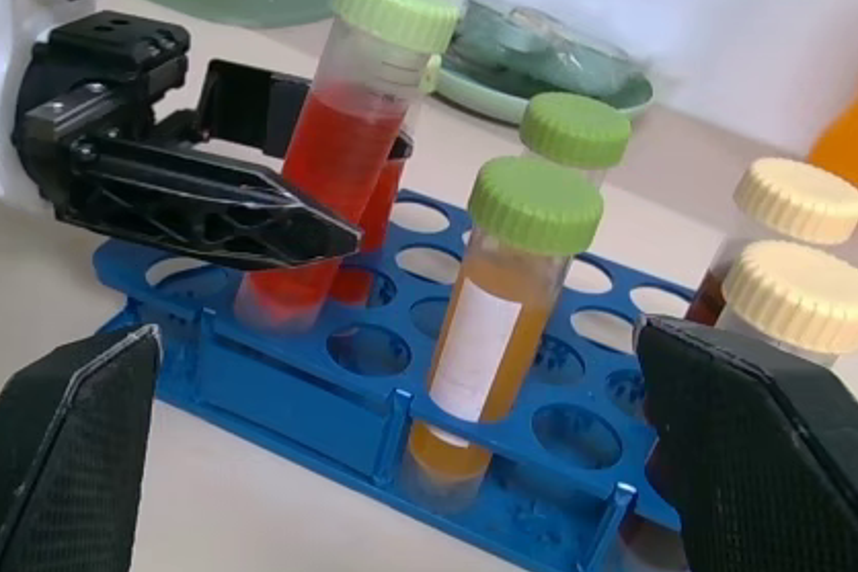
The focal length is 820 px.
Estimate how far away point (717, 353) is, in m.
0.08
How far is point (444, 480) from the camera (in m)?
0.25
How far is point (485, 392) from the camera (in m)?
0.23
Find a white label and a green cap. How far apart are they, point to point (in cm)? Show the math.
White label: pixel (485, 320), depth: about 21.8 cm
Green cap: pixel (540, 208), depth: about 20.0 cm
Offset in the image plane: about 3.0 cm
Depth offset = 21.8 - 20.0 = 1.8 cm
Total distance = sqrt(offset in the image plane^2 + depth offset^2) = sqrt(3.0^2 + 1.8^2) = 3.5 cm
